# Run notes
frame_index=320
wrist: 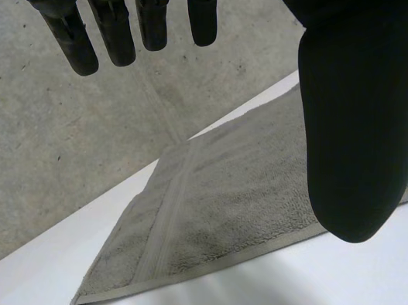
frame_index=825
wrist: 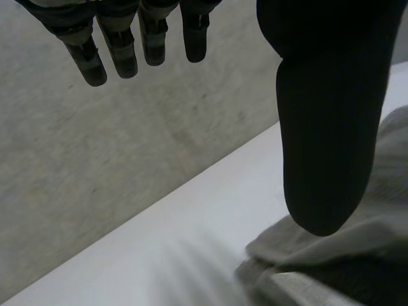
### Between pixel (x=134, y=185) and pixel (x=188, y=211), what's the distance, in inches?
6.8 inches

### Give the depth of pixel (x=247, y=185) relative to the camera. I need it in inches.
19.0 inches

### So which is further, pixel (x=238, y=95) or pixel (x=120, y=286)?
Pixel (x=238, y=95)

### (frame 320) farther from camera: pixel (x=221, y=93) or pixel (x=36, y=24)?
Pixel (x=221, y=93)

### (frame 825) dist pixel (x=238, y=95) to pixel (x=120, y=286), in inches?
20.8 inches

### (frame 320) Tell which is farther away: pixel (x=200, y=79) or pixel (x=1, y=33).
Pixel (x=200, y=79)

